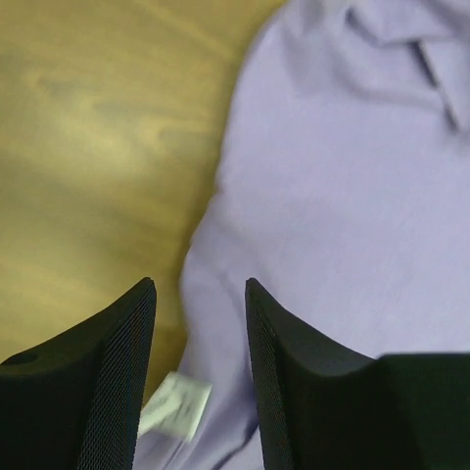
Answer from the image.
The light purple cotton t-shirt at (369, 198) - right of the hand or not?
Yes
The small white label at (160, 416) - right of the hand or not?
No
Find the depth of the light purple cotton t-shirt at (369, 198). In cm, please.
22.4
